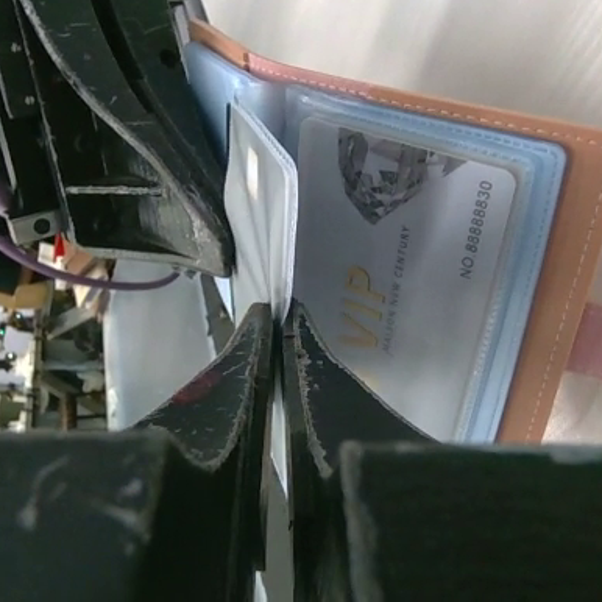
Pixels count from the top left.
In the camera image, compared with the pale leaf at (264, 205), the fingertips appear lower.
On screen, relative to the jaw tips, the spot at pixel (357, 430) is lower.
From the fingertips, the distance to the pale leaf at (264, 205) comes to 3 centimetres.
